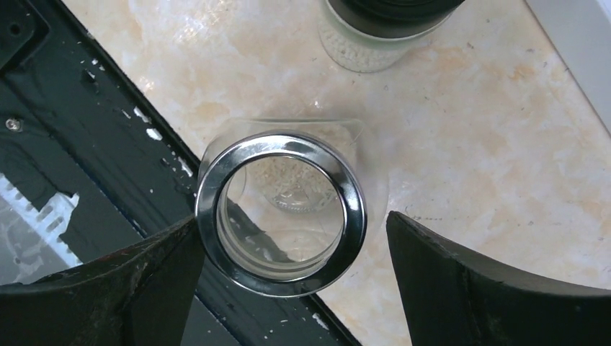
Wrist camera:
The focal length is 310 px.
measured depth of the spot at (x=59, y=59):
22 cm
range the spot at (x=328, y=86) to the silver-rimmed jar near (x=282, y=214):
10 cm
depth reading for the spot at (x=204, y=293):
24 cm
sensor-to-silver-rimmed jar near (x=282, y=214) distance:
23 cm
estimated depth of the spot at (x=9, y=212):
23 cm
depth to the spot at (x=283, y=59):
21 cm
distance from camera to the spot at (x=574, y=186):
22 cm
